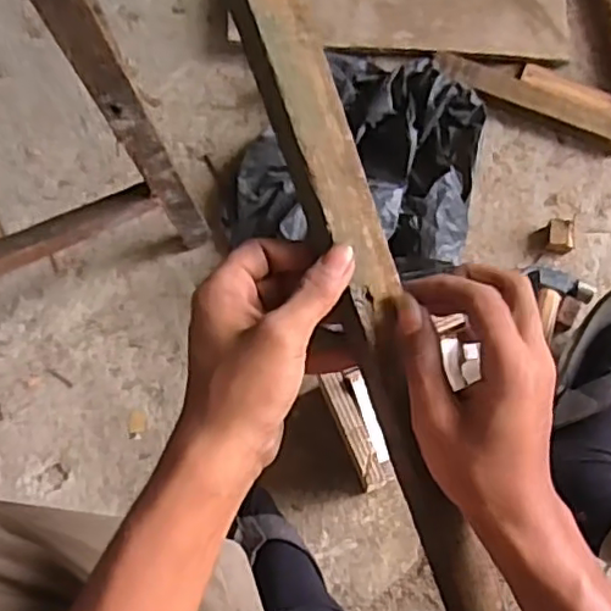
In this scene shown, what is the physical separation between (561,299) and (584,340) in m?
0.072

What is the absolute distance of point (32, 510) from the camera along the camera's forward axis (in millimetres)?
495

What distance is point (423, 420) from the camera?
1.127 ft

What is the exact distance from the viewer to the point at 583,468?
63.7 cm

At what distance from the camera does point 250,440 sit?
0.344m

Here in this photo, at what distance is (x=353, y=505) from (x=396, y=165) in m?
0.356

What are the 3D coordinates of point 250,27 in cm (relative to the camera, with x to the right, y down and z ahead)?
(-2.2, -12.8, 37.7)

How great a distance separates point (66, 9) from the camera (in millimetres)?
476

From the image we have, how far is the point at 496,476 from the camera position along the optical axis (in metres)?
0.331

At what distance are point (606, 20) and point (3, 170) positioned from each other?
68.9cm

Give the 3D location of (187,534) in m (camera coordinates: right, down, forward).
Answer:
(-0.055, 0.110, 0.327)

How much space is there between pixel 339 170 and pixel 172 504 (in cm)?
18.9

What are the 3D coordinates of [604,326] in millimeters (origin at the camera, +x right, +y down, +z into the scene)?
(298, 22, 669)

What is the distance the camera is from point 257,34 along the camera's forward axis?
37.6 centimetres

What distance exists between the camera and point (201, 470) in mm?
331

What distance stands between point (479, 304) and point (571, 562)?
0.140 m

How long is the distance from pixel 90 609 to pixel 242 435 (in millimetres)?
104

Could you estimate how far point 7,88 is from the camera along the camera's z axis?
2.808 feet
